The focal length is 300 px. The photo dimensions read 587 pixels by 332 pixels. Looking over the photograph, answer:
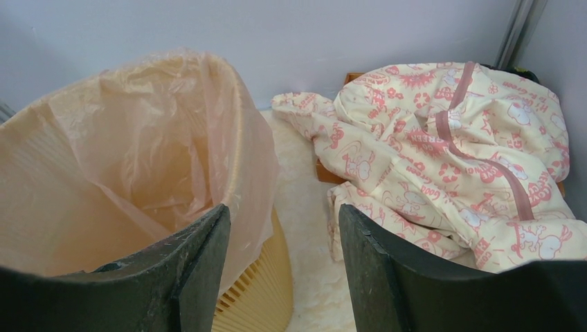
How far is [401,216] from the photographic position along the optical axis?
0.408 meters

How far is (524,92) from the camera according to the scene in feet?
1.591

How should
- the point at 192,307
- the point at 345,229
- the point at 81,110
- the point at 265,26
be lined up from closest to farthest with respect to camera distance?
1. the point at 192,307
2. the point at 345,229
3. the point at 81,110
4. the point at 265,26

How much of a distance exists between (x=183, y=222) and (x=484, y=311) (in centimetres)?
40.7

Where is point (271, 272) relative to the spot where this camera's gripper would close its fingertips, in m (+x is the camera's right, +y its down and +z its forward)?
(-0.018, 0.086, 0.155)

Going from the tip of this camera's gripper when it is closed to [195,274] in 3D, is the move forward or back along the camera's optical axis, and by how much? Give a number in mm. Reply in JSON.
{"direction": "back", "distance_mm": 55}

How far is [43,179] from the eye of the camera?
294 millimetres

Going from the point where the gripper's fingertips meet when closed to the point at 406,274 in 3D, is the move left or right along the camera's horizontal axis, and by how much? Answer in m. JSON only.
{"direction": "right", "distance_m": 0.029}

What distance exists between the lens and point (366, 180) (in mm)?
439

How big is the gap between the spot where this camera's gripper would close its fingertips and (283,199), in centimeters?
38.7

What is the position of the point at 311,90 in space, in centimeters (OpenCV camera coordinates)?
(4.1, -18.1, 70.1)

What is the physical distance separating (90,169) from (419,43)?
60.3cm

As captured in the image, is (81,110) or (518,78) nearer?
(81,110)

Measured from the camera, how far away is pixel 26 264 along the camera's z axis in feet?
0.866

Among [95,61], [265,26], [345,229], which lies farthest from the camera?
[95,61]

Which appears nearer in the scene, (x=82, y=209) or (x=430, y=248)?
(x=82, y=209)

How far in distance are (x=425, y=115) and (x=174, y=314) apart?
458mm

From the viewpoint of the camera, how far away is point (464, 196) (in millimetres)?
407

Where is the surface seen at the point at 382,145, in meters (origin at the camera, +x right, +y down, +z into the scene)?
(0.128, -0.032, 0.431)

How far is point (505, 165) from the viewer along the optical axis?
38.8cm

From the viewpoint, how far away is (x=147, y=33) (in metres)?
0.609

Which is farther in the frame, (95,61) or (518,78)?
(95,61)

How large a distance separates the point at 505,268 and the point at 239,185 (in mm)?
311

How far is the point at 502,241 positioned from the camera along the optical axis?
0.325m

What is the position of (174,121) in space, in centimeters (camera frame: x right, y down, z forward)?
(-13.4, -5.2, 33.5)

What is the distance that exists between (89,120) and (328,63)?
474 millimetres

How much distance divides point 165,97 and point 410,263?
31.3 centimetres
